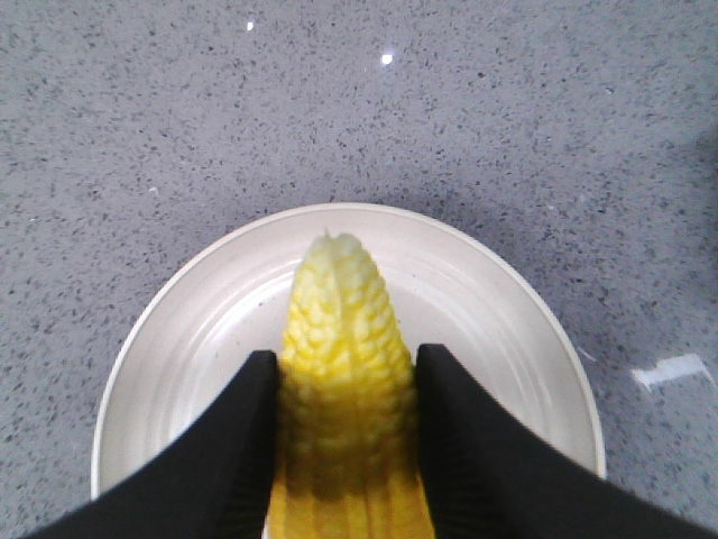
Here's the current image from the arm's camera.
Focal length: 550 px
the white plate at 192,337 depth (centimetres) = 24.1
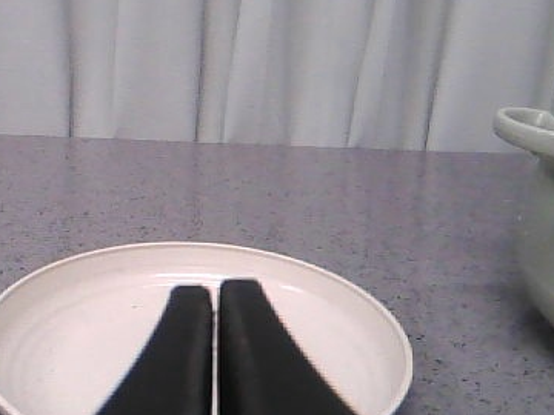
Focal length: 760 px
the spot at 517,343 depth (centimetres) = 43.5
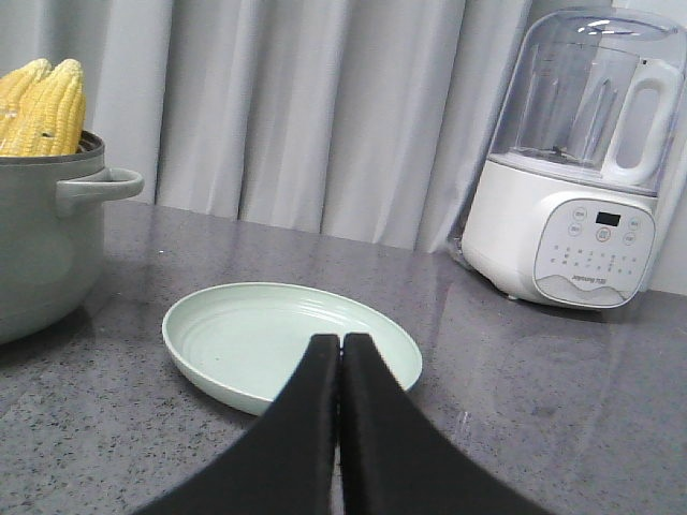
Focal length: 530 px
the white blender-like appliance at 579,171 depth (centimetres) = 66.9
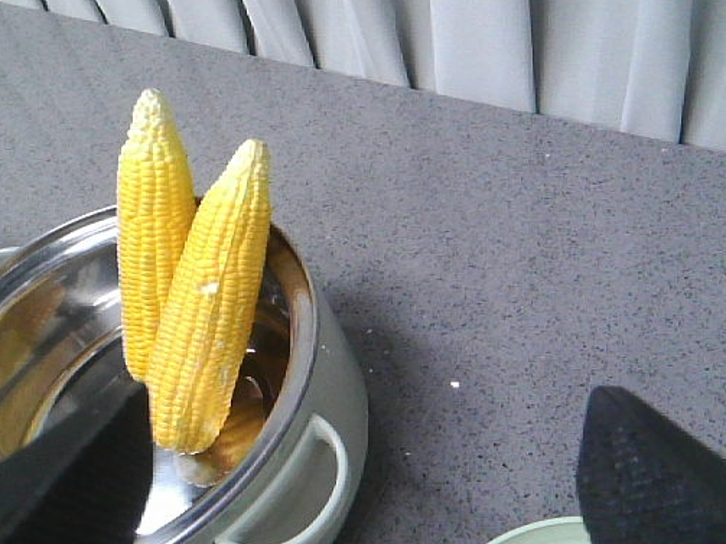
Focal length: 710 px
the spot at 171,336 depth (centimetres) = 38.9
